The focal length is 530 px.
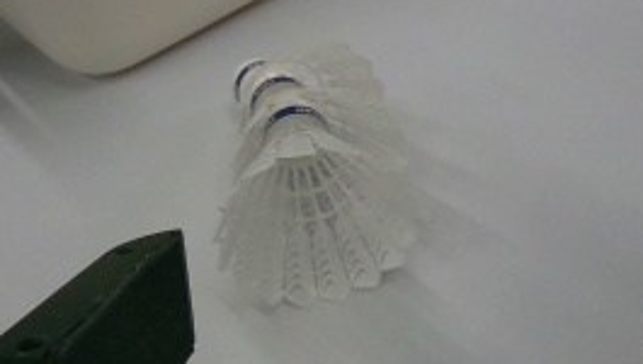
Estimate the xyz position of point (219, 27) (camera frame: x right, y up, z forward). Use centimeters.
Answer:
(-5.9, 9.1, 32.7)

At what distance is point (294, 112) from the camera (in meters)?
0.20

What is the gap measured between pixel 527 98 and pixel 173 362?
0.20 meters

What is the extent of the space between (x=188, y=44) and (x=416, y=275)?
8.10 inches

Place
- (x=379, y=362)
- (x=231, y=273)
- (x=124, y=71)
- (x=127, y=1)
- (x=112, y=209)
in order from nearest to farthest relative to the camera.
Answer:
(x=379, y=362), (x=231, y=273), (x=112, y=209), (x=127, y=1), (x=124, y=71)

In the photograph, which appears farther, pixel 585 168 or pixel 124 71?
pixel 124 71

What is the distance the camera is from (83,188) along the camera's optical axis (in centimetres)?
24.6

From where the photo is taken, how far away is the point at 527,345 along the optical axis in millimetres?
157

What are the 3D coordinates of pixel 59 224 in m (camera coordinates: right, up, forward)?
(-0.109, -0.018, 0.232)

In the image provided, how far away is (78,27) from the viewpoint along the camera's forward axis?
0.914 feet

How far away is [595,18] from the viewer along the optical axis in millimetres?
276

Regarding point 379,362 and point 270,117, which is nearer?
point 379,362

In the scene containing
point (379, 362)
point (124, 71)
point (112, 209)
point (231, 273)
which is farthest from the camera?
point (124, 71)

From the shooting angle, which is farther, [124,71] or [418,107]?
[124,71]

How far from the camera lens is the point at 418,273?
7.23 inches

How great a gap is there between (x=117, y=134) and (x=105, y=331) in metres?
0.21

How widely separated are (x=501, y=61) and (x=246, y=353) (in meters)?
0.19

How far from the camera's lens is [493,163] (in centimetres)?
21.4

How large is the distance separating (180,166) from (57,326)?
181mm

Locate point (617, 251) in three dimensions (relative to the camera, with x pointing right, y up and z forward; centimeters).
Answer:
(10.4, -2.4, 17.5)

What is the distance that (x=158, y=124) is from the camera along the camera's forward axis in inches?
10.60

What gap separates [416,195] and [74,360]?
0.16 meters

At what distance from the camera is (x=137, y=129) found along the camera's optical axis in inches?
10.59
